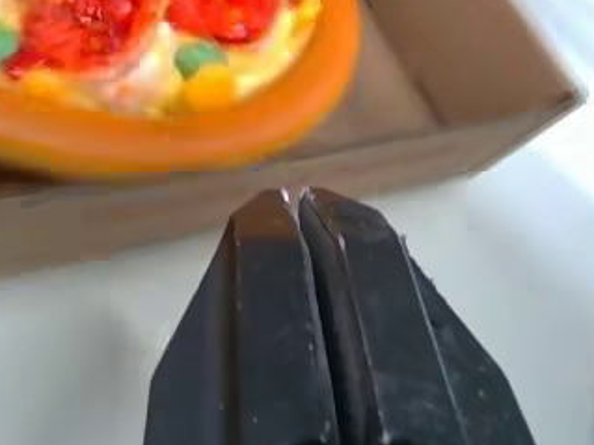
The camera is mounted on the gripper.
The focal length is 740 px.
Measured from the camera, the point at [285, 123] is 6.3 inches away.
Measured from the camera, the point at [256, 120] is 6.1 inches away.
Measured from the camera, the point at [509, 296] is 8.8 inches away.
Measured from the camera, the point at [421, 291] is 2.9 inches away.
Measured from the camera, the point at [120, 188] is 4.8 inches away.
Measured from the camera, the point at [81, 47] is 5.4 inches away.
